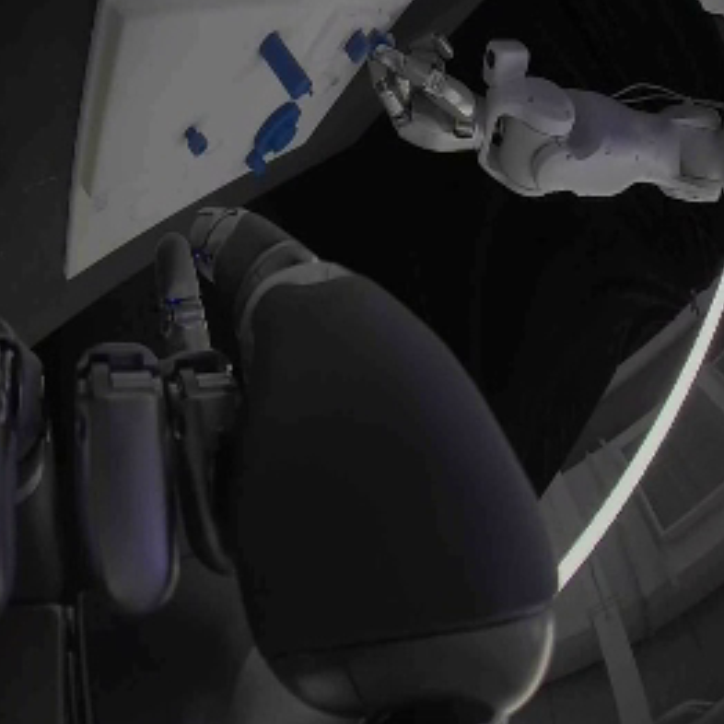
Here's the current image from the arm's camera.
The point at (197, 17) or the point at (230, 142), which one's closer?
A. the point at (197, 17) B. the point at (230, 142)
A
The point at (581, 263): more than 200 centimeters from the lens or not?
A. Yes B. No
B
distance camera the point at (142, 81)
A. 13.1 centimeters B. 21.4 centimeters C. 57.2 centimeters D. 35.0 centimeters
A
how far the point at (64, 158) from the point at (197, 17)
A. 9.5 centimeters B. 4.1 centimeters C. 6.2 centimeters
A
Quick one: depth of the point at (286, 45)?
A. 41.5 centimeters B. 19.9 centimeters
B
In terms of distance from the camera, does the point at (64, 158) exceed the point at (255, 64)?
A. Yes B. No
B
